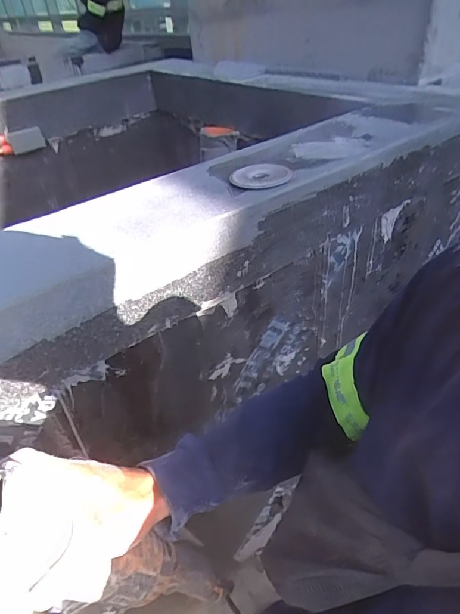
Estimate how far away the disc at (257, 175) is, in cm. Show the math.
Endpoints: (229, 176), (292, 176)
True size: about 10.1 cm
Size in pixels = 292 - 229 = 63 px
Focal length: about 420 px
Depth = focal length * true size / size in pixels = 420 * 10.1 / 63 = 67.3 cm
